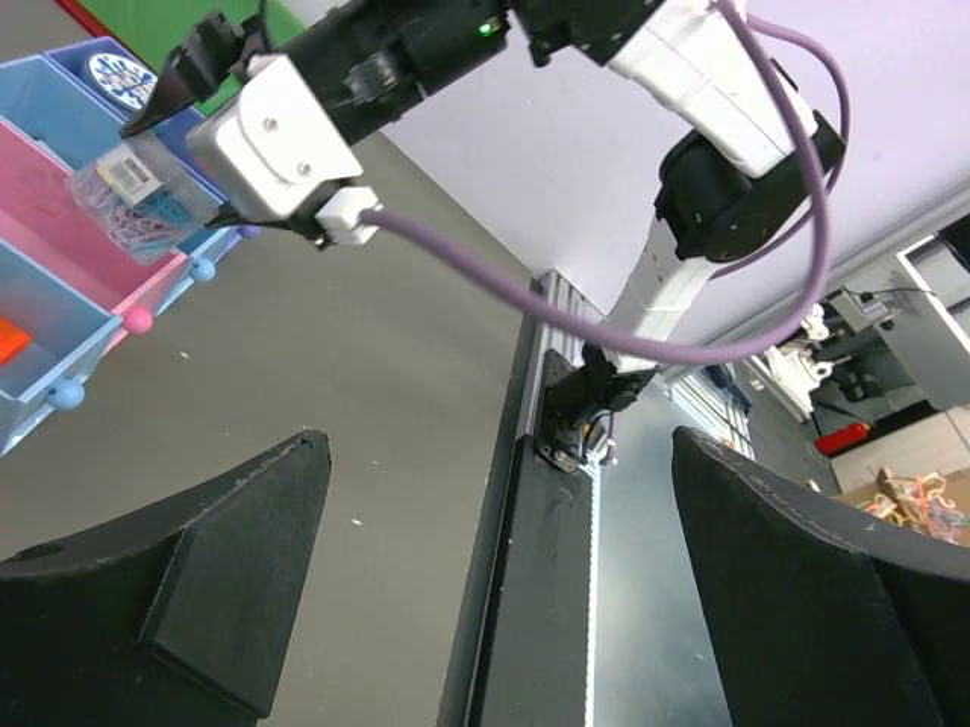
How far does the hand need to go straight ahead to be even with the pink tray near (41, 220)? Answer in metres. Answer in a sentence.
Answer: Along the gripper's pointing direction, the pink tray near (41, 220) lies ahead of the fingertips by 0.249 m.
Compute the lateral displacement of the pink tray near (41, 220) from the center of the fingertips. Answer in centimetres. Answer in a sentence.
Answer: Lining my fingers up with the pink tray near (41, 220) takes a sideways move of 31.3 cm left.
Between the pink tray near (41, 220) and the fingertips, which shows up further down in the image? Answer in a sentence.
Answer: In the image, the fingertips appear further down.
